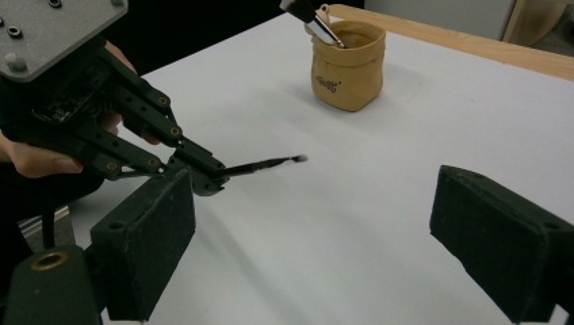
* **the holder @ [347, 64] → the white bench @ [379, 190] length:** 133 millimeters
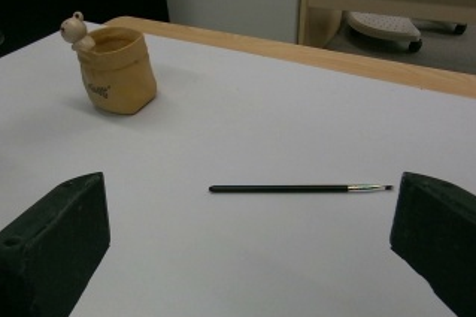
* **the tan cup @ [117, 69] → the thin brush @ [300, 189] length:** 223 millimeters
